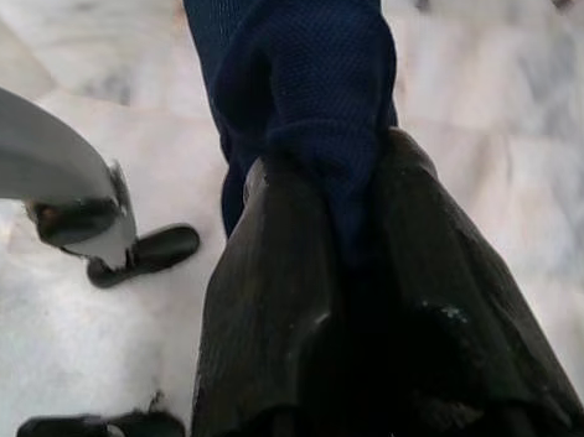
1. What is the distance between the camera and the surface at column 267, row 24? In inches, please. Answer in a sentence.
The camera sees the surface at column 267, row 24 at a depth of 3.2 inches.
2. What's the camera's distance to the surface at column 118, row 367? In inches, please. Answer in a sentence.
Seen from the camera, the surface at column 118, row 367 lies at a depth of 30.1 inches.
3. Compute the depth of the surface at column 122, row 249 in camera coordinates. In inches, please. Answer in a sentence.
In camera coordinates, the surface at column 122, row 249 has a depth of 24.9 inches.
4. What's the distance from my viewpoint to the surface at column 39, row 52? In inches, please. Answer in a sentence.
Along the camera's viewing axis, the surface at column 39, row 52 is 36.7 inches out.
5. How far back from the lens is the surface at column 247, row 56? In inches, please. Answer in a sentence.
Relative to the camera, the surface at column 247, row 56 sits at a depth of 3.5 inches.
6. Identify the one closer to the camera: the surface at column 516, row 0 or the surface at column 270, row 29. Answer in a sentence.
Checking the surface at column 516, row 0 against the surface at column 270, row 29, the one with less depth is the surface at column 270, row 29.
